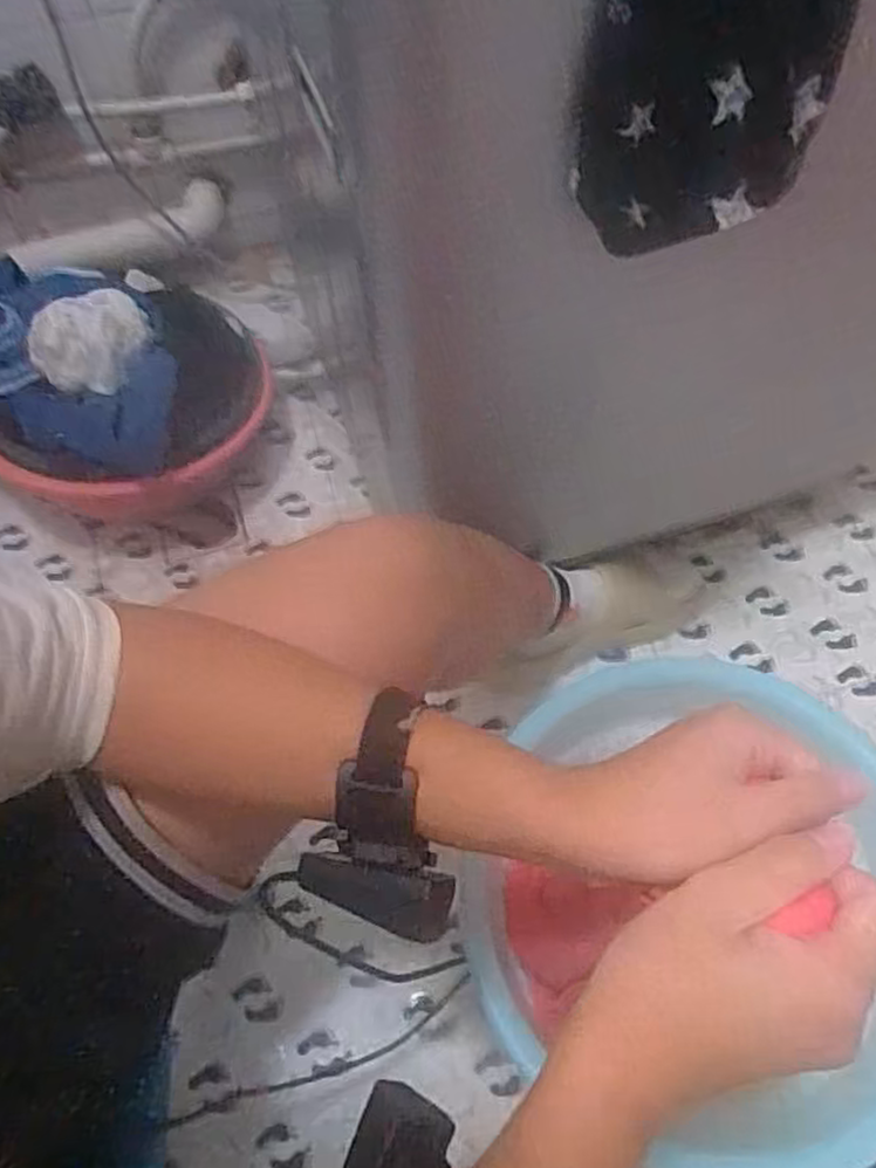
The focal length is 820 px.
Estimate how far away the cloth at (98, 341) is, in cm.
86.5
